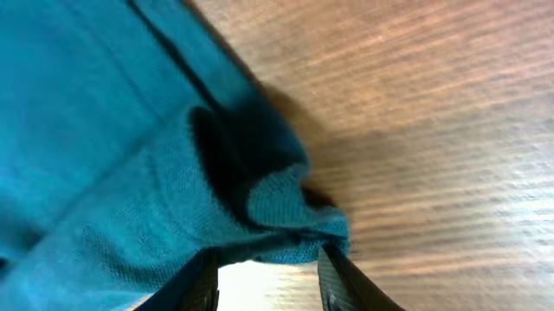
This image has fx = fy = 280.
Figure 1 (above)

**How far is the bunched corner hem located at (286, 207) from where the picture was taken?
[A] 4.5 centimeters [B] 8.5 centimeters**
[B] 8.5 centimeters

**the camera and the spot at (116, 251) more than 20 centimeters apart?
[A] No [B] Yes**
[A] No

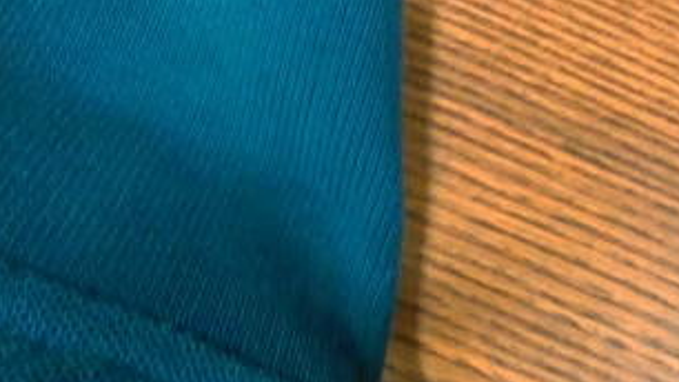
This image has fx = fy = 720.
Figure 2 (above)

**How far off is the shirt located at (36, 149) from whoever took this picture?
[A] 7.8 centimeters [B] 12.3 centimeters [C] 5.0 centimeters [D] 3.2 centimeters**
[B] 12.3 centimeters

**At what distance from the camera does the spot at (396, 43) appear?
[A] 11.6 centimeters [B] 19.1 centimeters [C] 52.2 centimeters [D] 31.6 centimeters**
[A] 11.6 centimeters

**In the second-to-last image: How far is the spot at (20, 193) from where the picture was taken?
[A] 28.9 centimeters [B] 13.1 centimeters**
[B] 13.1 centimeters

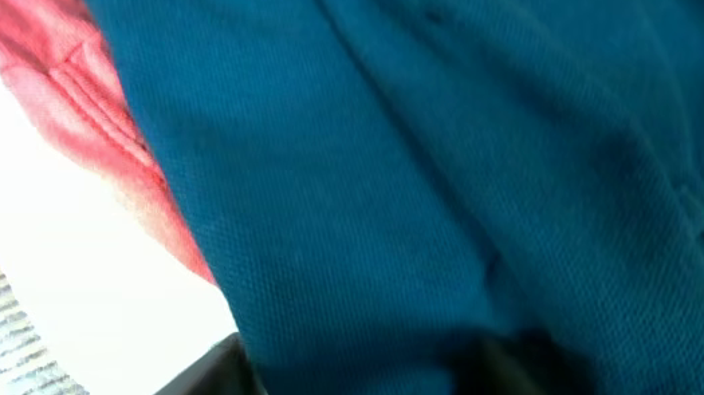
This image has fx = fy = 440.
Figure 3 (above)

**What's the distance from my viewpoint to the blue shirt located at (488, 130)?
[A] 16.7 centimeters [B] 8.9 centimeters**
[B] 8.9 centimeters

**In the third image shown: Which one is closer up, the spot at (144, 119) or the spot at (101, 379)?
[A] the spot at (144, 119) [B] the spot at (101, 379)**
[A] the spot at (144, 119)

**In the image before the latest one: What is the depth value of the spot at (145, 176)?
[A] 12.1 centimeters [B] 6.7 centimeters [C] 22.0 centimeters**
[A] 12.1 centimeters

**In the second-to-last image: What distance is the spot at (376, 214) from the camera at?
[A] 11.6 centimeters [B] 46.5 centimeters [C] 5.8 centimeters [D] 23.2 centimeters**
[A] 11.6 centimeters

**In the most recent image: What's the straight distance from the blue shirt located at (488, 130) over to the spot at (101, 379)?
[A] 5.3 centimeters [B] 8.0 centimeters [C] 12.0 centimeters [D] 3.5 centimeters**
[C] 12.0 centimeters

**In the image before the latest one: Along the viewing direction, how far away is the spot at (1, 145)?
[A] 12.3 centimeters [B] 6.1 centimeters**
[A] 12.3 centimeters

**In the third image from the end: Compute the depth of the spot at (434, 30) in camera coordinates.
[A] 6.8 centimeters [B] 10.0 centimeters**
[A] 6.8 centimeters

